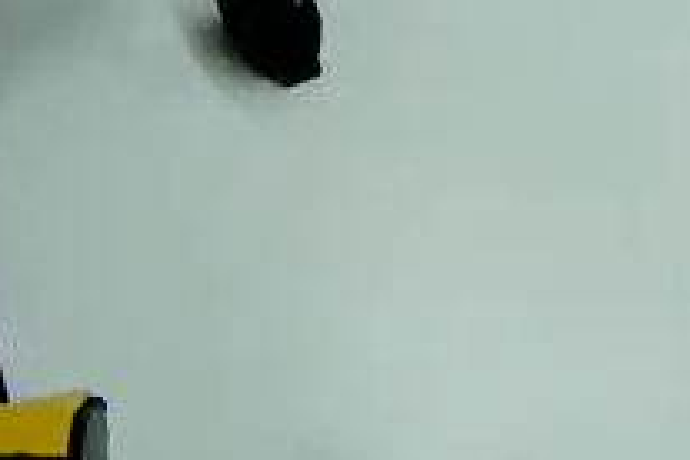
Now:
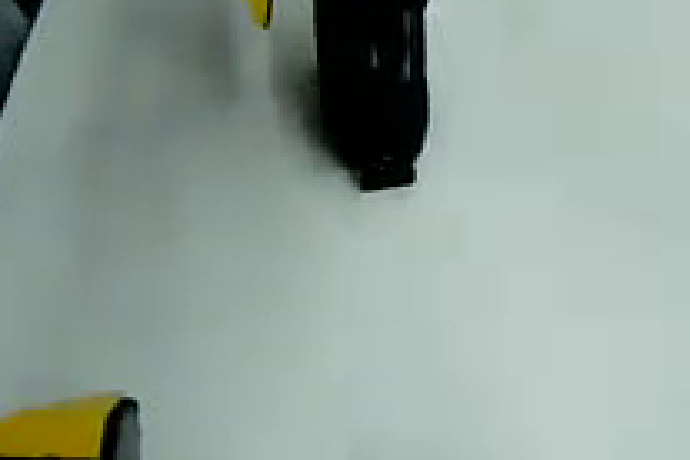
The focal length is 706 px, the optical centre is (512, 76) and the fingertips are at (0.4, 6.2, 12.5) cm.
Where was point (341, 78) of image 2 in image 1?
[250, 6]
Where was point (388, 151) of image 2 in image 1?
[294, 58]
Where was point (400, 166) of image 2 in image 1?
[307, 64]
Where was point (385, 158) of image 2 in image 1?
[293, 63]
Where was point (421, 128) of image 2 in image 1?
[317, 37]
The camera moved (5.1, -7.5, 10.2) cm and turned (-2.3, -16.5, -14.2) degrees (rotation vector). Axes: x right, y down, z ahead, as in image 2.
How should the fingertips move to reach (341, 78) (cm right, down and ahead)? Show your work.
Same point in image 1: (250, 6)
Lens distortion: too large to triangulate
Depth by eye ≈ 28.3 cm
Right of the camera = (x - centre x) · depth / focal length = (341 - 512) · 28.3 / 706 = -6.9 cm
Down from the camera = (y - centre y) · depth / focal length = (78 - 76) · 28.3 / 706 = 0.1 cm
From the fingertips = (right, down, depth) - fingertips = (-6.9, 0.1, 28.3) - (0.4, 6.2, 12.5) = (-7.3, -6.1, 15.8) cm
Between the fingers? no
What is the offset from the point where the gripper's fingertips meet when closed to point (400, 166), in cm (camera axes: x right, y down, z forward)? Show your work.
Same point in image 1: (307, 64)
Lens distortion: small
Without the rotation = (307, 64) rotated by (2.3, 16.5, 14.2) degrees = (526, 13)
Shift in y = 13 - 166 = -153 px
Pixels from centre = 13 - 76 = -63 px
Depth = (focal length · move down - pixels from centre · move ahead) / shift = (706 · (-7.5) - (-63) · 10.2) / (-153) = (-5295 - (-642.6)) / (-153) = -4652.4 / (-153) = 30.4 cm
Right of the camera = (x - centre x) · depth / focal length = (400 - 512) · 30.4 / 706 = -4.8 cm
Down from the camera = (y - centre y) · depth / focal length = (166 - 76) · 30.4 / 706 = 3.9 cm
From the fingertips = (right, down, depth) - fingertips = (-4.8, 3.9, 30.4) - (0.4, 6.2, 12.5) = (-5.2, -2.3, 17.9) cm
Between the fingers? no
